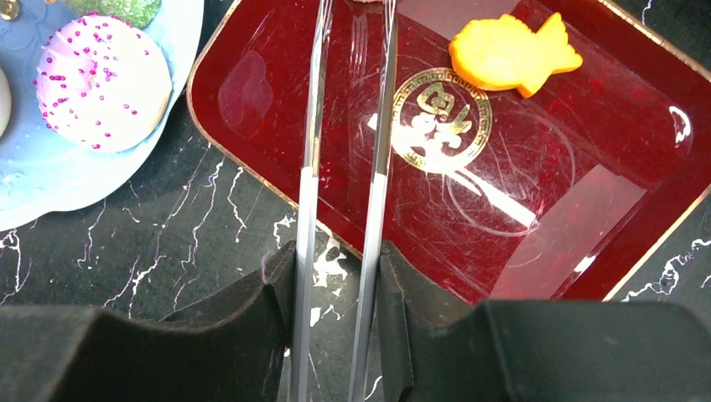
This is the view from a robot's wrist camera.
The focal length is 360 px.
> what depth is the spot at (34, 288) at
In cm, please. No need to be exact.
The camera is 24cm from the spot at (34, 288).
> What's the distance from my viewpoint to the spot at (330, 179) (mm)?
Roughly 206mm from the viewpoint.
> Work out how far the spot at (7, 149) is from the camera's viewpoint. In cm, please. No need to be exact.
Maybe 22cm.
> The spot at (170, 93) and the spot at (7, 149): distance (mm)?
Looks like 120mm.
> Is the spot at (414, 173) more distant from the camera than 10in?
Nope
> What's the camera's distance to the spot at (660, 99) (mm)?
I'd estimate 184mm.
